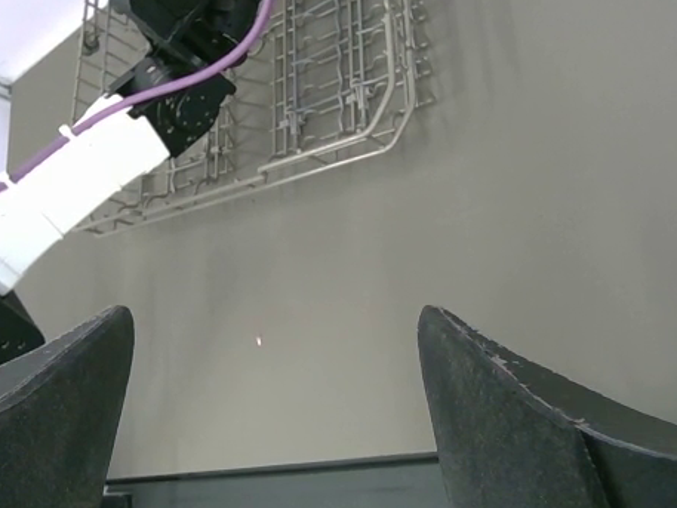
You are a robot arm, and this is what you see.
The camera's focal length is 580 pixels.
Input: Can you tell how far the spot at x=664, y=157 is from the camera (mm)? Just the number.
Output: 417
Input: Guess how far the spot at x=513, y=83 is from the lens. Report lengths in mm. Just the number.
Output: 485
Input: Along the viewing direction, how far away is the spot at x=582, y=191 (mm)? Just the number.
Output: 442
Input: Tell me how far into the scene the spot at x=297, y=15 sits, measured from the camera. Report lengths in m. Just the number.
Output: 0.629
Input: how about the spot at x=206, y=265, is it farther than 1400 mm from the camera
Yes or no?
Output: No.
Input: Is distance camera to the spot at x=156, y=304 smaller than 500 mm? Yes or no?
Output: No.
